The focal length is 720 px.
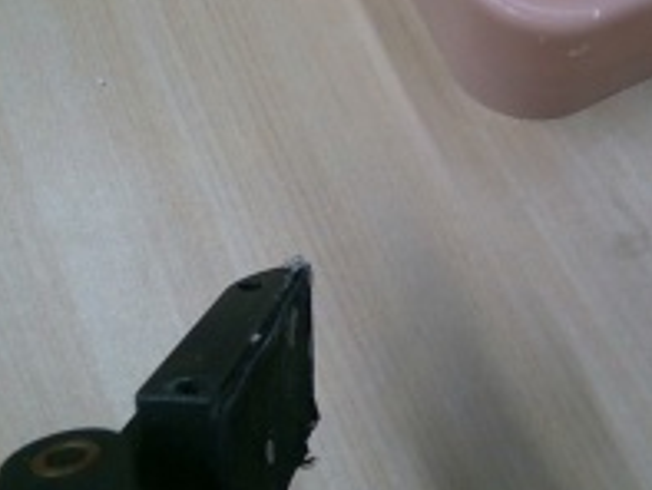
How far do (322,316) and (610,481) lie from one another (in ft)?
0.215

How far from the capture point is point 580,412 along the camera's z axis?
0.442 ft

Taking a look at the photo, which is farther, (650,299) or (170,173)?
(170,173)

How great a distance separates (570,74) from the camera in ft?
0.442

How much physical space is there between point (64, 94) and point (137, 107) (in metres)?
0.017

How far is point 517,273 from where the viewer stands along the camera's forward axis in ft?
0.470

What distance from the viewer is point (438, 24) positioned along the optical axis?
0.150 m

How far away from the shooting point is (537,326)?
14.0 centimetres

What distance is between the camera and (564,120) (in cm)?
15.0

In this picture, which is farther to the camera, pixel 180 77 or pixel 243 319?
pixel 180 77

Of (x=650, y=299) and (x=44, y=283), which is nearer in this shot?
(x=650, y=299)

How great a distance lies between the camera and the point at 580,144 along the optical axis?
0.486 feet

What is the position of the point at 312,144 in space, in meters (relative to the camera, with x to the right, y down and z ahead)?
(-0.002, -0.022, 0.158)

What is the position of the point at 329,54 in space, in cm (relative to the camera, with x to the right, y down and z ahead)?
(0.1, -4.2, 16.2)

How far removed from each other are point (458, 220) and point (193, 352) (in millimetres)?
83

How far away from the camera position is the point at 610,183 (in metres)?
0.145
